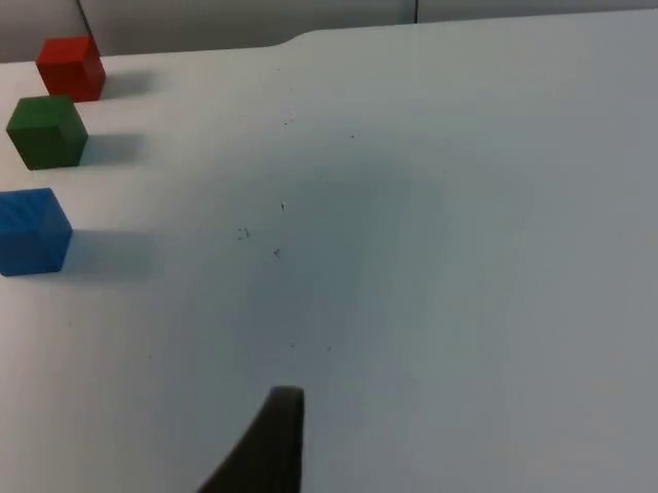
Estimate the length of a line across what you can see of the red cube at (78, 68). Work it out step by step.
Physical span ≈ 6.6 cm
Edge pixels: (40, 71), (103, 67)
Span in the image = √((103 - 40)² + (71 - 67)²) = 63 px
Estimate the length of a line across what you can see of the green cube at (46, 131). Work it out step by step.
Physical span ≈ 6.7 cm
Edge pixels: (43, 97), (50, 167)
Span in the image = √((50 - 43)² + (167 - 97)²) = 70 px
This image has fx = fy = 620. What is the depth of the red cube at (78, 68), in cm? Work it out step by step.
Distance from the camera = focal length × physical span / span in the image = 620 × 6.6 / 63 = 65.0 cm
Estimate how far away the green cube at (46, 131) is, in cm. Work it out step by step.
Distance from the camera = focal length × physical span / span in the image = 620 × 6.7 / 70 = 59.3 cm
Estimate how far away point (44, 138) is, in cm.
58.6
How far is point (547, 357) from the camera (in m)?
0.44
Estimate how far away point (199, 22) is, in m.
0.78
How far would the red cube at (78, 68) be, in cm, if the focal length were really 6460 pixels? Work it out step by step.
Distance from the camera = focal length × physical span / span in the image = 6460 × 6.6 / 63 = 676.8 cm
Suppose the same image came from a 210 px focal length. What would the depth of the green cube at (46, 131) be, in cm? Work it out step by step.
Distance from the camera = focal length × physical span / span in the image = 210 × 6.7 / 70 = 20.1 cm
